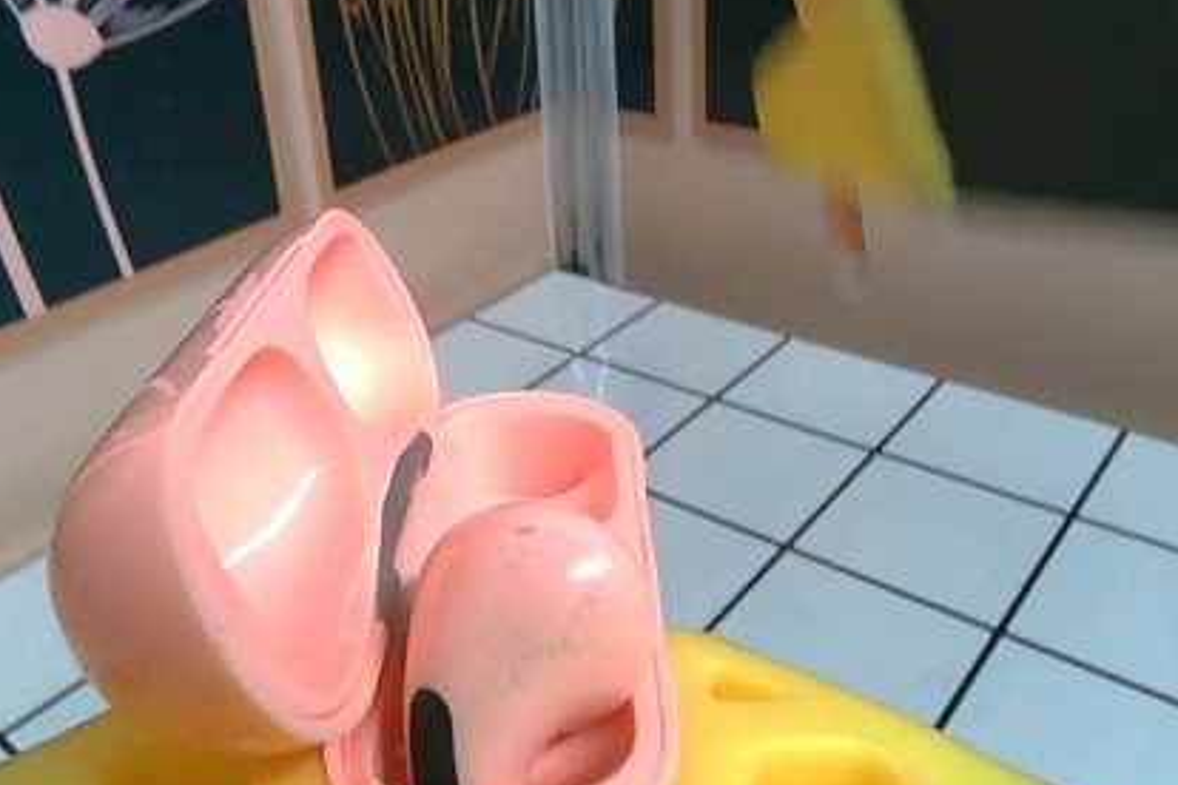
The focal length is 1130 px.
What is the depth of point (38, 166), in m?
0.566
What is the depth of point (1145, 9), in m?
0.126
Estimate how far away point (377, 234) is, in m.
0.755
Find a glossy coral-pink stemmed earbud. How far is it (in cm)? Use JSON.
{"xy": [533, 612], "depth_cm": 6.5}
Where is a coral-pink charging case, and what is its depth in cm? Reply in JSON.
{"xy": [203, 629], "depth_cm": 5.7}
